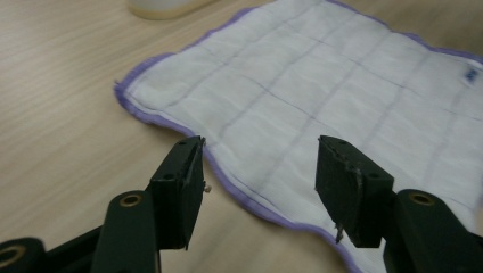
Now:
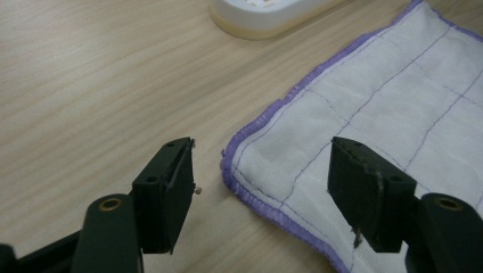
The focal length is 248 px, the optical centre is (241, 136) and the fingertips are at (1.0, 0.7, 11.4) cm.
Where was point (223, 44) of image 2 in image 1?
[135, 25]
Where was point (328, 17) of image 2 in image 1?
[222, 0]
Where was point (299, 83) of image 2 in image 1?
[191, 43]
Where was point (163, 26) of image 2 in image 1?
[86, 16]
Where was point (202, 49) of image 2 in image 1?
[117, 29]
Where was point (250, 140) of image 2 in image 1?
[142, 77]
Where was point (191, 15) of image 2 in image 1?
[109, 8]
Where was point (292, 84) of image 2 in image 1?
[185, 44]
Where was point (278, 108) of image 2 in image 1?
[166, 56]
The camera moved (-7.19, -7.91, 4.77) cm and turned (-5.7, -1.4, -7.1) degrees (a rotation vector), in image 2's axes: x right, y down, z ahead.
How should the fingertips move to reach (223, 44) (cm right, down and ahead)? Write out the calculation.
Same point in image 1: (135, 25)
Lens distortion: small
With the camera's turn undone = (135, 25) rotated by (5.7, 1.4, 7.1) degrees = (153, -18)
Disparity in x = 153 - 223 = -70 px
Pixels from centre = 153 - 241 = -88 px
Depth = (focal length * move right - pixels from centre * move ahead) / disparity = (248 * (-7.19) - (-88) * 4.77) / (-70) = (-1783.12 - (-419.76)) / (-70) = -1363.36 / (-70) = 19.5 cm
Right of the camera = (x - centre x) * depth / focal length = (223 - 241) * 19.5 / 248 = -1.4 cm
Down from the camera = (y - centre y) * depth / focal length = (44 - 136) * 19.5 / 248 = -7.2 cm
From the fingertips = (right, down, depth) - fingertips = (-1.4, -7.2, 19.5) - (1.0, 0.7, 11.4) = (-2.4, -7.9, 8.1) cm
Between the fingers? no
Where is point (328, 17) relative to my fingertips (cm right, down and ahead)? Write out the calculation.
Same point in image 1: (222, 0)
Lens distortion: small
With the camera's turn undone = (222, 0) rotated by (5.7, 1.4, 7.1) degrees = (247, -35)
Disparity in x = 247 - 328 = -81 px
Pixels from centre = 247 - 241 = 6 px
Depth = (focal length * move right - pixels from centre * move ahead) / disparity = (248 * (-7.19) - 6 * 4.77) / (-81) = (-1783.12 - 28.62) / (-81) = -1811.74 / (-81) = 22.4 cm
Right of the camera = (x - centre x) * depth / focal length = (328 - 241) * 22.4 / 248 = 7.9 cm
Down from the camera = (y - centre y) * depth / focal length = (17 - 136) * 22.4 / 248 = -10.7 cm
From the fingertips = (right, down, depth) - fingertips = (7.9, -10.7, 22.4) - (1.0, 0.7, 11.4) = (6.9, -11.4, 11.0) cm
Between the fingers? no
